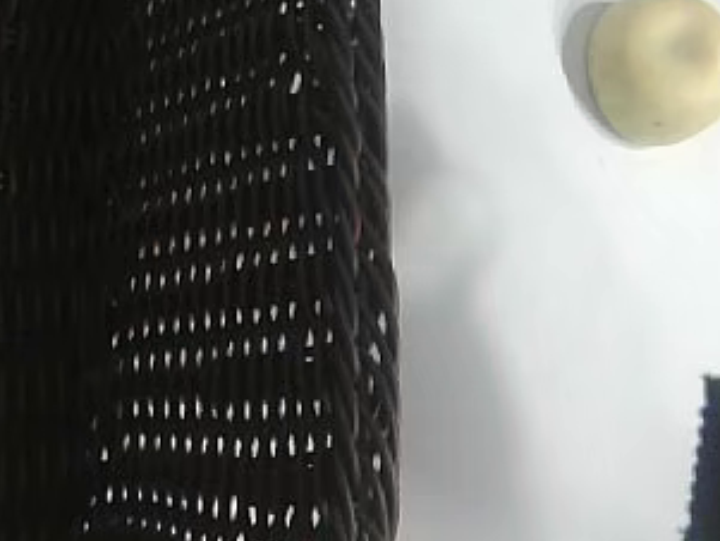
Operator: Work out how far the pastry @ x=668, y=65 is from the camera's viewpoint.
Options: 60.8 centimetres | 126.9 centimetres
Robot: 60.8 centimetres
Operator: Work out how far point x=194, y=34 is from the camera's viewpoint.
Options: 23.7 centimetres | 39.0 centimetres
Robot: 39.0 centimetres
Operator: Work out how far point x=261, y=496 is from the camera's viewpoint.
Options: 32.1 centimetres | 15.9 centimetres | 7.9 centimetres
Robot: 32.1 centimetres
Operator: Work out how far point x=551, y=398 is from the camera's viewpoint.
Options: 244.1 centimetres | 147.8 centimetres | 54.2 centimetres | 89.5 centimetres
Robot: 54.2 centimetres
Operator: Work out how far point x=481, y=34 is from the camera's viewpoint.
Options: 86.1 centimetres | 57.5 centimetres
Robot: 57.5 centimetres
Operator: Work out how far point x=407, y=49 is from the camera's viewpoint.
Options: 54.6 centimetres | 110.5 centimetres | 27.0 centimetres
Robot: 54.6 centimetres
